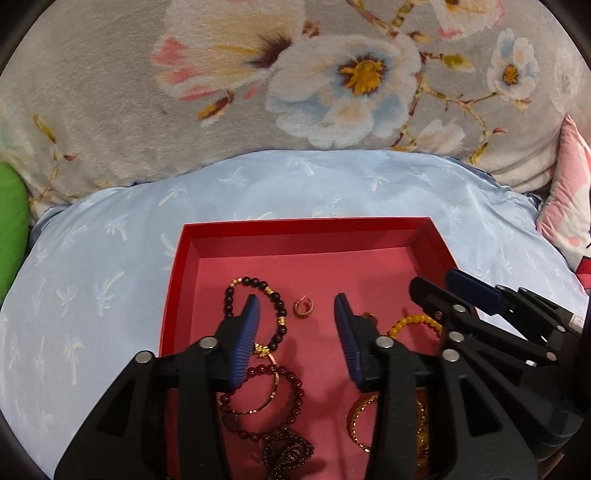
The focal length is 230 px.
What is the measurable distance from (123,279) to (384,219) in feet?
0.872

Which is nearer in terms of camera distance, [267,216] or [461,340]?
[461,340]

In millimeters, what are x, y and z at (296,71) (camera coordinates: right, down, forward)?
(1, -206, 222)

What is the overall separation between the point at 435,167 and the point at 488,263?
0.591 ft

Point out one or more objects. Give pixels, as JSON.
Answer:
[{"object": "garnet-red bead bracelet", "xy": [291, 391]}, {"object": "grey fleece blanket", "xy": [110, 92]}, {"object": "dark bead bracelet", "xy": [279, 305]}, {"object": "small gold hoop earring", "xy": [304, 307]}, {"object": "pink printed pillow", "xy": [569, 206]}, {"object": "thin gold bangle", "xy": [271, 395]}]

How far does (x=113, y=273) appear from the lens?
0.181 meters

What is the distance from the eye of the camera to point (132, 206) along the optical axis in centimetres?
24.4

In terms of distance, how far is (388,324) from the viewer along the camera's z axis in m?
0.183

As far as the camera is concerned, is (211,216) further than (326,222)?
Yes

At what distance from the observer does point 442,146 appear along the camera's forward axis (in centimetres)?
35.2

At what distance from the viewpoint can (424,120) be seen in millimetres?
304

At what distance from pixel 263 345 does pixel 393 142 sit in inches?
14.79

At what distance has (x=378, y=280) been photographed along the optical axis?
0.692ft

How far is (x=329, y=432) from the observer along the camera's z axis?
12.3 cm

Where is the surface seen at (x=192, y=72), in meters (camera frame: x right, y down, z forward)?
(-0.120, -0.195, 0.191)

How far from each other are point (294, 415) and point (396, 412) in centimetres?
12.0

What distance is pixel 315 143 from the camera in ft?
1.096

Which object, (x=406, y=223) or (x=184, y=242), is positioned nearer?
(x=184, y=242)
